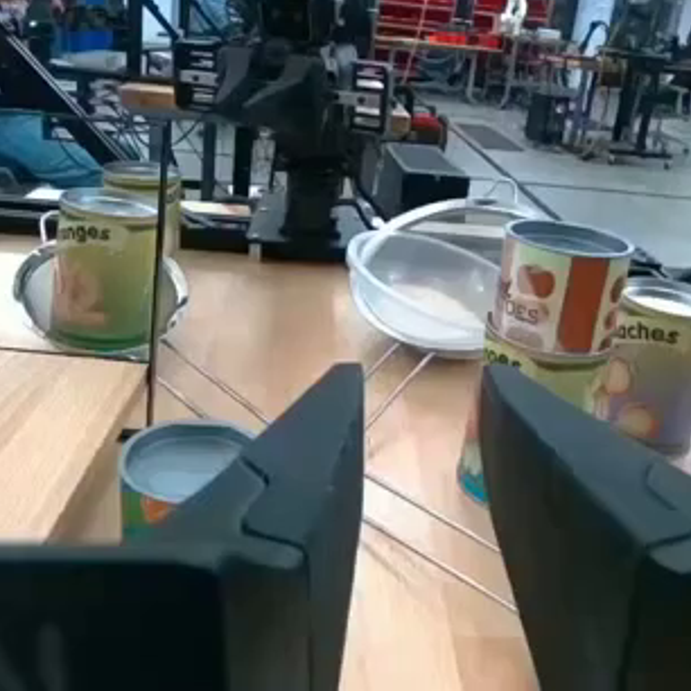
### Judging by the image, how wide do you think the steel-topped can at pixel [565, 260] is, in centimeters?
5.8

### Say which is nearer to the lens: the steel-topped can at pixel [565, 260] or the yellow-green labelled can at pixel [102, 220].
steel-topped can

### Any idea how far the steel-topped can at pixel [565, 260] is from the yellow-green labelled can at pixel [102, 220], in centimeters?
27.6

